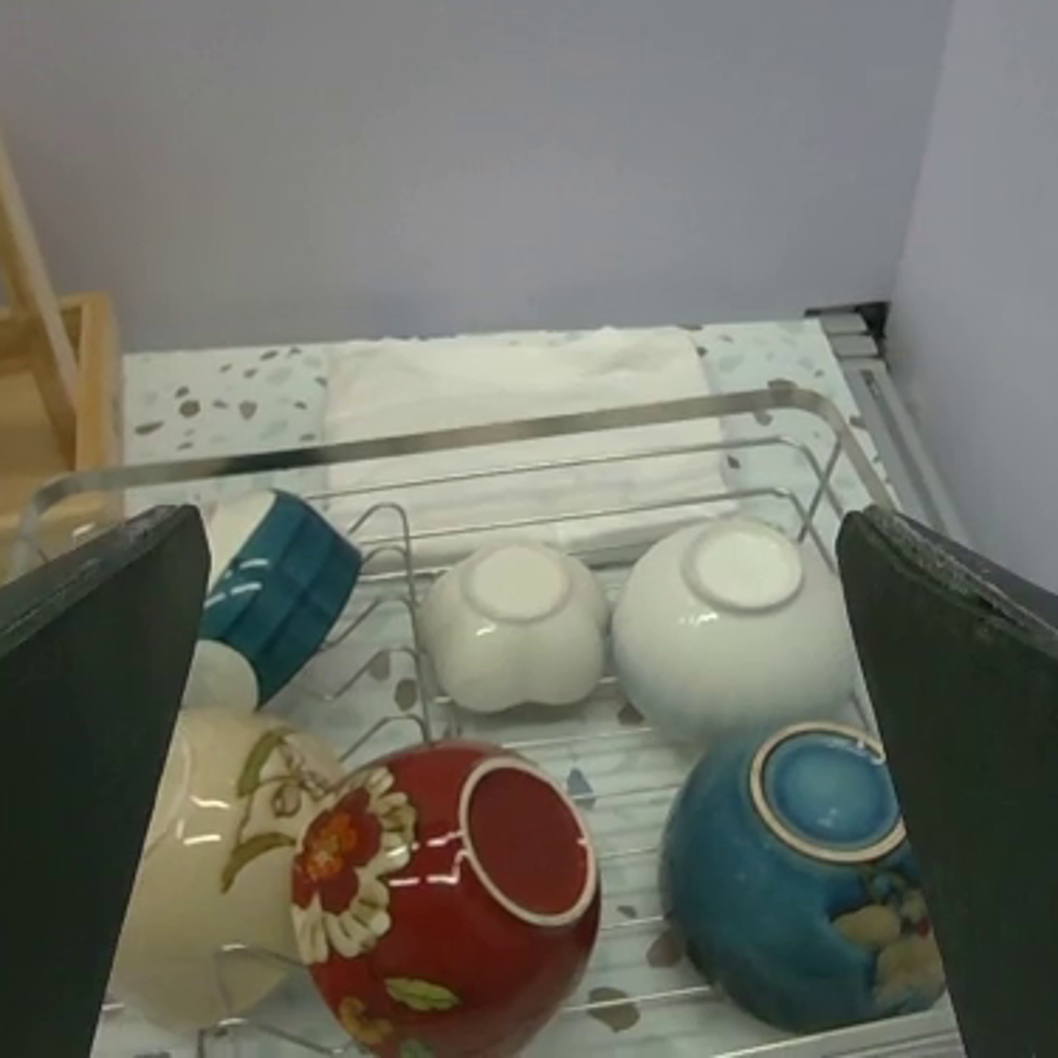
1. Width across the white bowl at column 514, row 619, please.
8.9 cm
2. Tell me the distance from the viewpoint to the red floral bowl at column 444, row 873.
35.7 cm
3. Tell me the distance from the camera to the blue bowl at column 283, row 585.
46.7 cm
